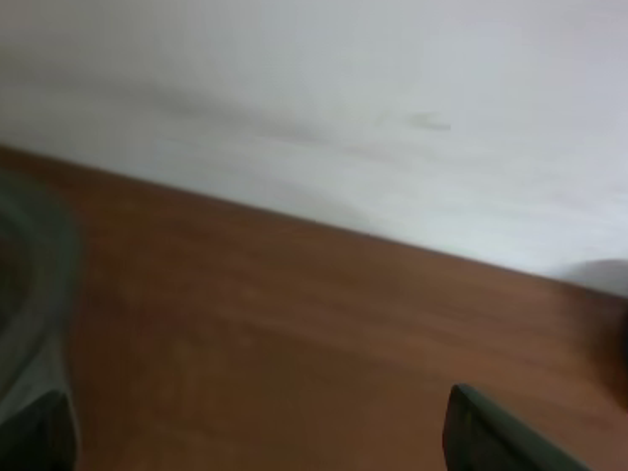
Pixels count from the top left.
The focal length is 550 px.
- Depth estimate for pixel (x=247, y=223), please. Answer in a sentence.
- The depth is 25.3 in.
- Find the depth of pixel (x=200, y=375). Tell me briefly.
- 20.5 in or so.
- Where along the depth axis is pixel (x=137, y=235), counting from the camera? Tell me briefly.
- Close to 24.0 in.
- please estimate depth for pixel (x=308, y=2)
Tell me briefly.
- Maybe 17.7 in.
